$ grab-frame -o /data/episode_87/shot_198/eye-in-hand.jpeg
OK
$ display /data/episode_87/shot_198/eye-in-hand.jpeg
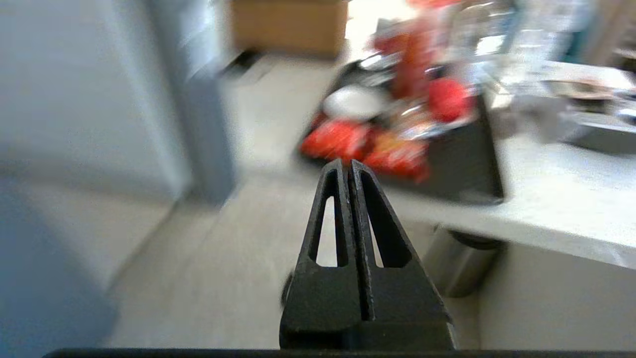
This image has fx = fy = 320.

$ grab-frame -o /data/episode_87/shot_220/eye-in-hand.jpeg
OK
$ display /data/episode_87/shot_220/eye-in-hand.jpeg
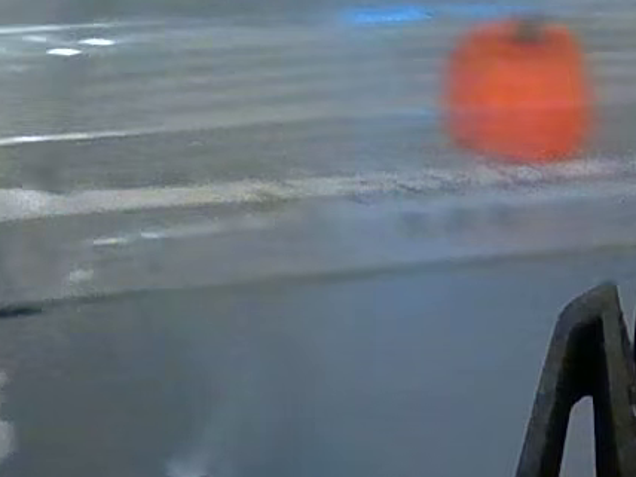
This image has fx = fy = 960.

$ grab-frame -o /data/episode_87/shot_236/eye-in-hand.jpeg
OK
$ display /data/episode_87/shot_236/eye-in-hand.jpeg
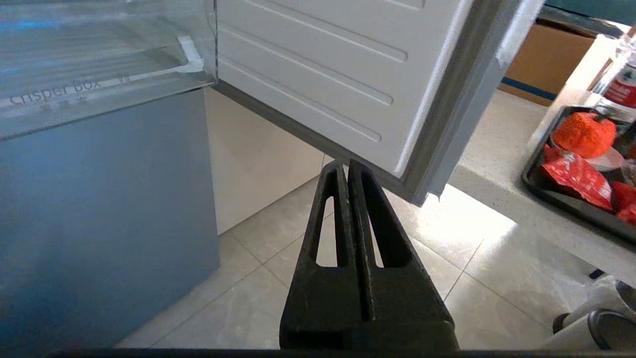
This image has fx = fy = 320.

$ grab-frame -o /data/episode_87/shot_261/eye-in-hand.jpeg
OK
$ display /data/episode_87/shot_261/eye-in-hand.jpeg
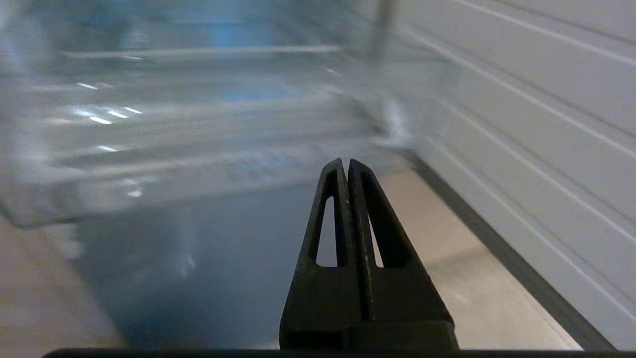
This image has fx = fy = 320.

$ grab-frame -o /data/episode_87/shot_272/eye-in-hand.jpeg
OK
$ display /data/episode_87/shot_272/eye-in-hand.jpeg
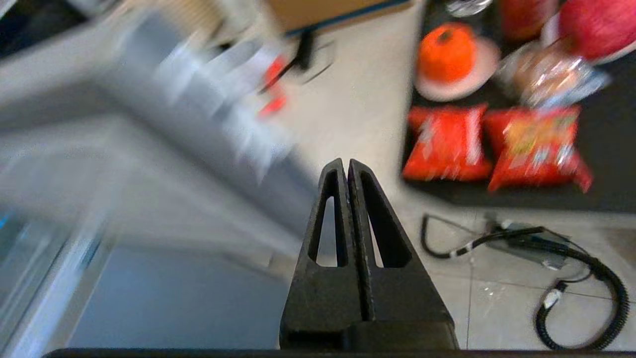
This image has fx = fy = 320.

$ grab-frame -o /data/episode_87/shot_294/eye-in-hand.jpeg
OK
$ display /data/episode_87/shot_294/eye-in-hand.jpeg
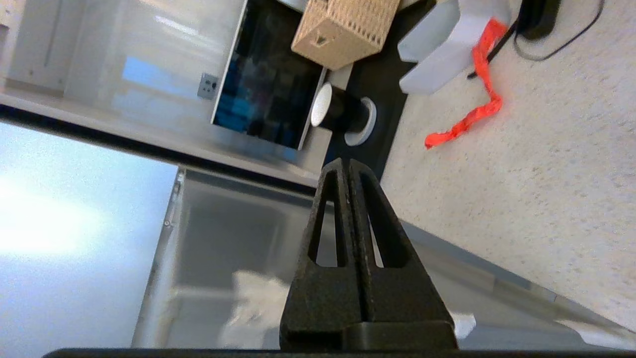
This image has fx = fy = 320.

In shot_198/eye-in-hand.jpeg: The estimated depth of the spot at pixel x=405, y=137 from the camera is fifty-one centimetres.
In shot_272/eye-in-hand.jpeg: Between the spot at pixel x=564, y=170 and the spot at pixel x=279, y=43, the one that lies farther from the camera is the spot at pixel x=279, y=43.
